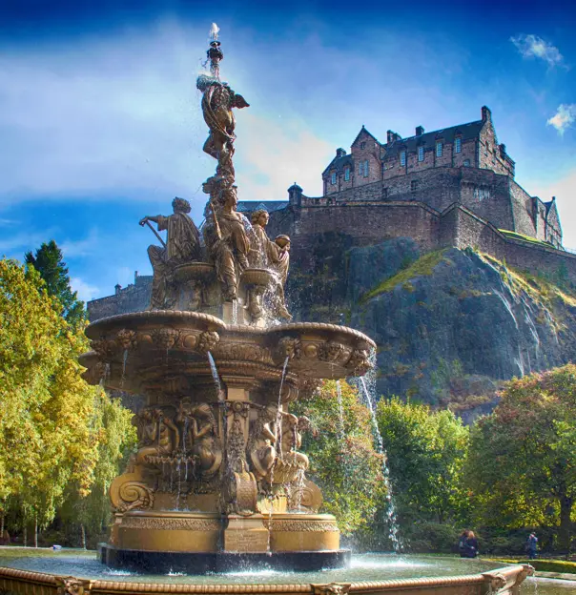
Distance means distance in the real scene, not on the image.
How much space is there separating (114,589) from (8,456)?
15.6 m

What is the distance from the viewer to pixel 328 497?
27.6m

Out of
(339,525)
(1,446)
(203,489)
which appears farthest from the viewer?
(339,525)

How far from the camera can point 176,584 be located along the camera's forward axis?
6.11 m

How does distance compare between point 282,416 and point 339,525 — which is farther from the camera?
point 339,525

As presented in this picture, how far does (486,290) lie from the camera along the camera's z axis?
64.8 metres

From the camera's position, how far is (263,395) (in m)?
10.4

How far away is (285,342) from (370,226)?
6301cm

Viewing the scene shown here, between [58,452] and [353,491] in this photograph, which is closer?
[58,452]

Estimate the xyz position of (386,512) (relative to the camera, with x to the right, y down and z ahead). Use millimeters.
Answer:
(4754, 10358, 34562)

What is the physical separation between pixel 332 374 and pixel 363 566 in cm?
278

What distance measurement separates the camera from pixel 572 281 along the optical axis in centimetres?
7638

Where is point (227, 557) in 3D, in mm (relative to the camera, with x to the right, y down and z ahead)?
(-729, 3126, 8633)

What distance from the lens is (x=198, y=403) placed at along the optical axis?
32.5 feet

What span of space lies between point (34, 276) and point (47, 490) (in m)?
8.35

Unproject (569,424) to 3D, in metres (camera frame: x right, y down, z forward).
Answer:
(12.33, 5.57, 31.41)

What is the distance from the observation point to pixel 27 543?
97.8 ft

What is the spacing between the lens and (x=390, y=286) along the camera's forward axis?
64.9 meters

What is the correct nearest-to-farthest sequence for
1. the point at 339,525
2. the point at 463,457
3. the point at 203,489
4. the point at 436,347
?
the point at 203,489, the point at 339,525, the point at 463,457, the point at 436,347

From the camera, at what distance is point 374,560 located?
12.4 m

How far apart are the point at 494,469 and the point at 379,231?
42056 mm

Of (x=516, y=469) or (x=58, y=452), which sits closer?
(x=58, y=452)

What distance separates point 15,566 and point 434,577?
15.6ft
